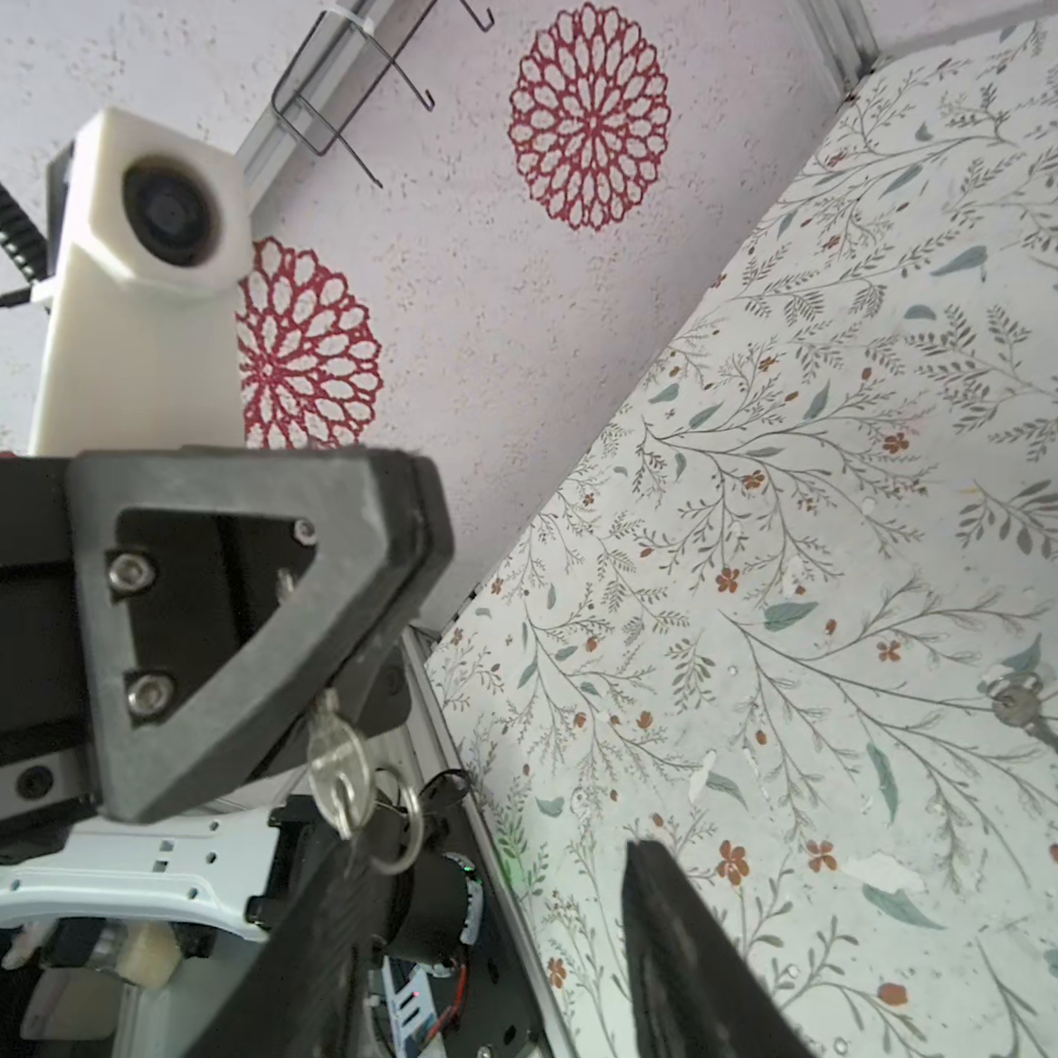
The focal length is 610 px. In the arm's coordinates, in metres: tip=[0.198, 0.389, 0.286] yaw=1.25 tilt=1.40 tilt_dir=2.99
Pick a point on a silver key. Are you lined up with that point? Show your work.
Silver key: pixel (337, 770)
Spot straight below the gripper: below the image
Gap right in the image ≈ -0.014 m
Gap up in the image ≈ 0.013 m
Image right, in the arm's axes = (cos(yaw), sin(yaw)) = (cos(1.25), sin(1.25)) = (0.315, 0.949)
Image up, in the arm's axes = (-sin(yaw), cos(yaw)) = (-0.949, 0.315)
Move = gap right * image right + gap up * image up = -0.014 * (0.315, 0.949) + 0.013 * (-0.949, 0.315) = (-0.017, -0.009) m
Goal = tip + move = (0.198, 0.389) + (-0.017, -0.009) = (0.181, 0.380) m
Distance to move = sqrt((-0.017)^2 + (-0.009)^2) = 0.019 m
Lined up (within 0.02 m)? 0.019 < 0.02, so yes
